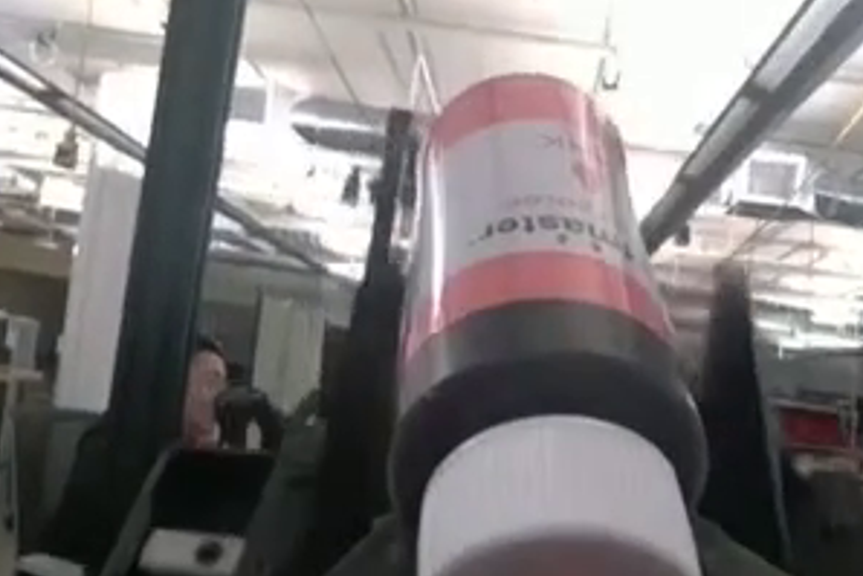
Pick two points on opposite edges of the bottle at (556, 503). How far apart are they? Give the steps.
Real span ≈ 2.9 cm
Opposite edges: (395, 503), (690, 503)
Span in the image = 690 - 395 = 295 px
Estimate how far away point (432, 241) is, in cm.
11.8
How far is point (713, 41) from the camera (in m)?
3.424
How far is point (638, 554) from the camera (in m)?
0.078
